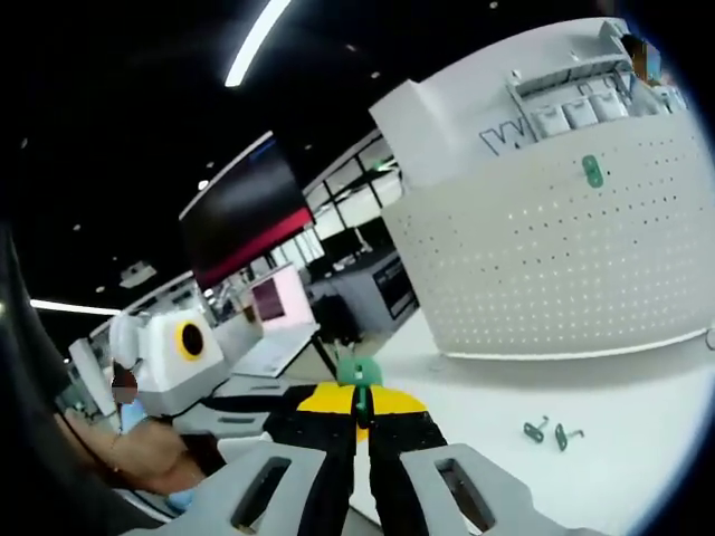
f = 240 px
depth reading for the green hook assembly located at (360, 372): 124 millimeters.
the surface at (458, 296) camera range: 432 millimeters.
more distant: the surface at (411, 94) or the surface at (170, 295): The surface at (170, 295).
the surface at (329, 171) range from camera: 4417 millimeters.
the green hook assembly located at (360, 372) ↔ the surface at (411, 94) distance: 3063 millimeters.
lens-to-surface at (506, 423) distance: 268 millimeters.
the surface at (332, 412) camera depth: 78 millimeters.
